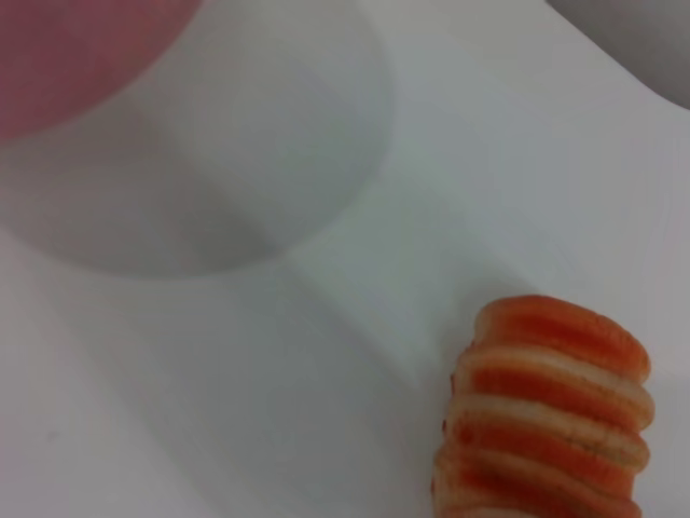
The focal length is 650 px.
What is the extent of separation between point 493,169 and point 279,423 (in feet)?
0.393

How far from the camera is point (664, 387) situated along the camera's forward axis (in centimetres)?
21.9

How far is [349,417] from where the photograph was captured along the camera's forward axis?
0.199 m

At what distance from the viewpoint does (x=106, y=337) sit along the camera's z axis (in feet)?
0.643

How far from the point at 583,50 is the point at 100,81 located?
0.621 ft

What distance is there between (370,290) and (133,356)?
0.250 ft

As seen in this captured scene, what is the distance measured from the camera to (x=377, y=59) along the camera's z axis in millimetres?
252

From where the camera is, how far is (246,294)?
0.682 feet

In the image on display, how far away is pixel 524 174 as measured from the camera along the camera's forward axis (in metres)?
0.243

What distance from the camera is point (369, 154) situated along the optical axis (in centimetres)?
23.5

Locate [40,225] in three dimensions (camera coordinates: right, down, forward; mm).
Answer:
(-97, -11, 205)

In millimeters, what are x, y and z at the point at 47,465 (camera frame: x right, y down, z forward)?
(-83, 56, 181)

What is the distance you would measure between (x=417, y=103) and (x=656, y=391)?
0.131 meters

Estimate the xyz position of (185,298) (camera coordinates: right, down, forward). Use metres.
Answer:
(-0.052, 0.012, 0.204)

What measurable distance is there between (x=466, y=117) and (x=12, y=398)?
0.587 feet

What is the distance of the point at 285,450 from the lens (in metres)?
0.192

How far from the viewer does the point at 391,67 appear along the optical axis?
0.251 meters

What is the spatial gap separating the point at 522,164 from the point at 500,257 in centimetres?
4.0
